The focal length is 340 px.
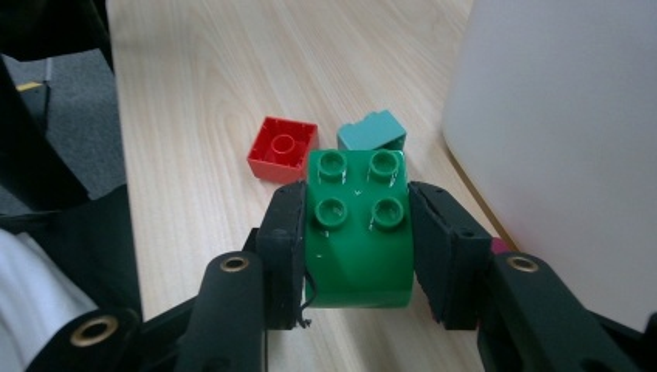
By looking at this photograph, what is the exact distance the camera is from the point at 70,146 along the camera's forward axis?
1.025 m

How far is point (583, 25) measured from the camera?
0.293 ft

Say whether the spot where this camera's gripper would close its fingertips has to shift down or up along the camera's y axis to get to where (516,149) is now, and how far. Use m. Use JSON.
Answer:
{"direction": "up", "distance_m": 0.021}

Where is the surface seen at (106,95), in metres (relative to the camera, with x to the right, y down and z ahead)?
(-0.746, -0.304, 1.125)

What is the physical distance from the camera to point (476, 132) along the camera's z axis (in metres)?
0.158

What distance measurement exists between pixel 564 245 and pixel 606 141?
0.050 metres

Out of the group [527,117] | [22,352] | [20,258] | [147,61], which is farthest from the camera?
[147,61]

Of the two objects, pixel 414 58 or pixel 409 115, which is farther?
pixel 414 58

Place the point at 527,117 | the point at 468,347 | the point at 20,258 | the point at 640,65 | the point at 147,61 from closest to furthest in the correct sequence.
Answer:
the point at 640,65 → the point at 527,117 → the point at 468,347 → the point at 20,258 → the point at 147,61

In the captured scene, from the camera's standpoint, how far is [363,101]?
22.7cm

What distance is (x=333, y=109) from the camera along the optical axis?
225mm

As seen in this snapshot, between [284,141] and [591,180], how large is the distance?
13.9 centimetres

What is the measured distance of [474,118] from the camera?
0.155 meters

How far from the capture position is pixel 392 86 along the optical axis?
232 millimetres

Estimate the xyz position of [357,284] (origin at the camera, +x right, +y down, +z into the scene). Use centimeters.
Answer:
(0.8, 2.7, 9.1)

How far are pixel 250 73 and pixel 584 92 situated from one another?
20.7cm

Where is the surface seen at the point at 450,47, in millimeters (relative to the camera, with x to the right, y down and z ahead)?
(90, -102, 248)

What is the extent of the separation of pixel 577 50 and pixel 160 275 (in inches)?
7.75

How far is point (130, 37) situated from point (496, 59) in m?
0.282

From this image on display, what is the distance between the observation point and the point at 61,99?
1.131m

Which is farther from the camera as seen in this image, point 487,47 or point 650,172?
point 487,47

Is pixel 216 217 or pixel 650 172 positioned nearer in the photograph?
pixel 650 172

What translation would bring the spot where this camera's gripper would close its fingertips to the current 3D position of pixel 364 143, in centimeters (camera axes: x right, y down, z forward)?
(1.0, -2.8, 6.0)

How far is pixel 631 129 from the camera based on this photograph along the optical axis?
0.088 metres

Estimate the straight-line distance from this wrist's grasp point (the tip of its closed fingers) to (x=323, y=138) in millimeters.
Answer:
108

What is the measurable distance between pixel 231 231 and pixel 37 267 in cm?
13.8

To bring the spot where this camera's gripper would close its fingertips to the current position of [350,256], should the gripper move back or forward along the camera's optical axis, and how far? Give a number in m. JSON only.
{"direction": "back", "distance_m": 0.020}
